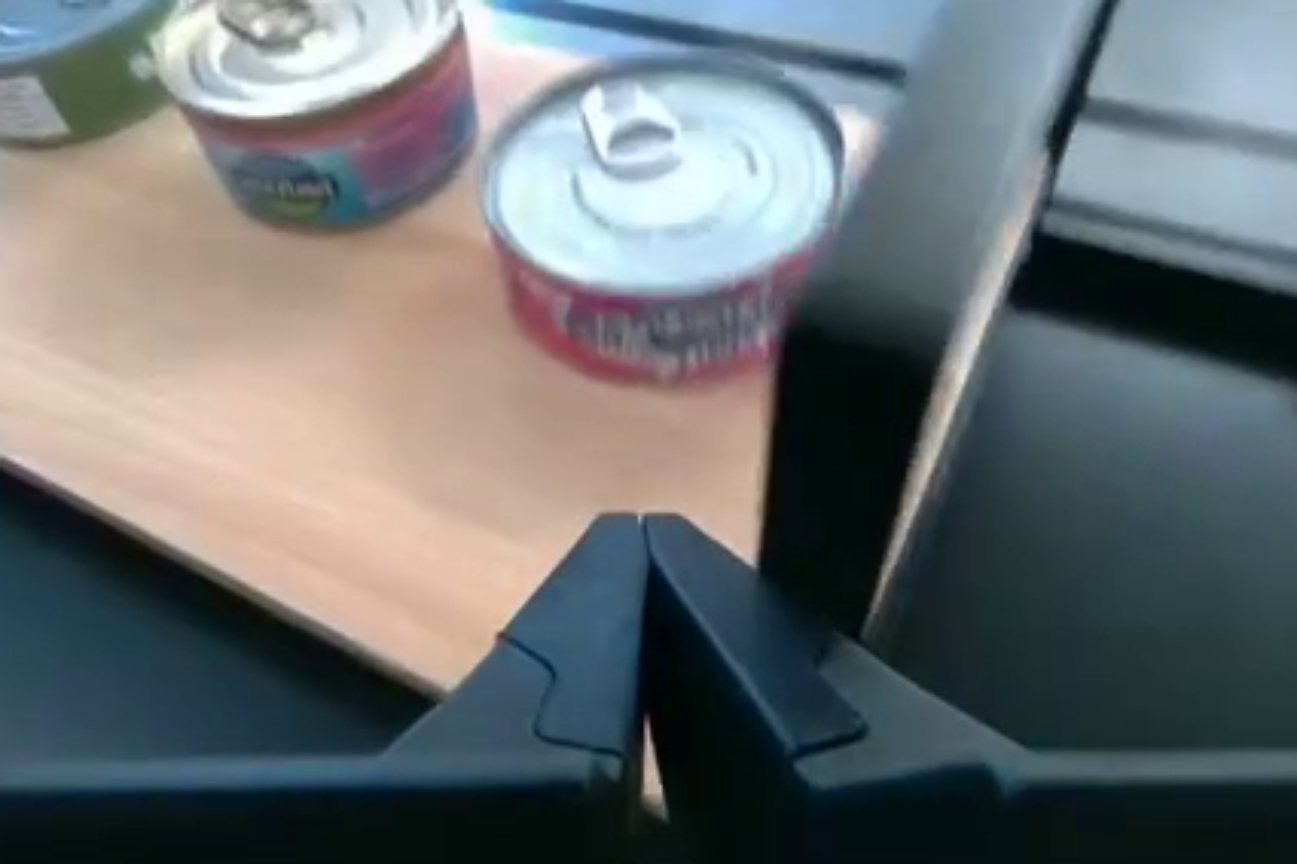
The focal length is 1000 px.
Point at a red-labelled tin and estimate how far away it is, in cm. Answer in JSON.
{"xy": [666, 221], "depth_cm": 21.9}
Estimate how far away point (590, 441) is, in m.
0.224
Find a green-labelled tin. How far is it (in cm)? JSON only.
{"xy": [47, 41], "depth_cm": 30.3}
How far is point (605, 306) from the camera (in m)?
0.211
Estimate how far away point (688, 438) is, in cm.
22.1
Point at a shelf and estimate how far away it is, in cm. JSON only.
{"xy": [144, 413], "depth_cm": 24.6}
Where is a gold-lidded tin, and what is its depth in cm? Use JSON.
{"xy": [321, 83], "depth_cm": 25.3}
